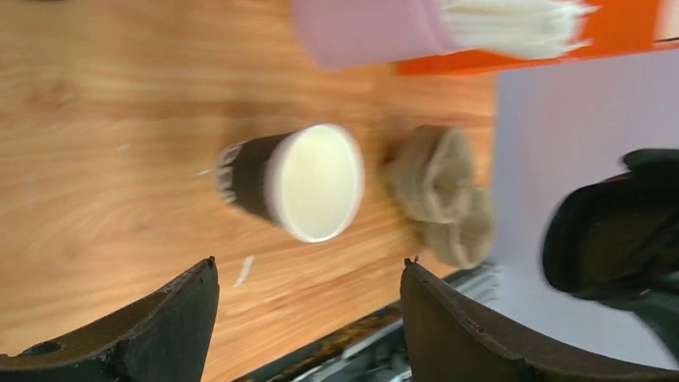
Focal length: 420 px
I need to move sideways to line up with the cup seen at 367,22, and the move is 4.7 cm right.
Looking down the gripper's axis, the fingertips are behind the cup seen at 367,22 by 28.1 cm.
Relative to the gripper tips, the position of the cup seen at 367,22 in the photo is higher.
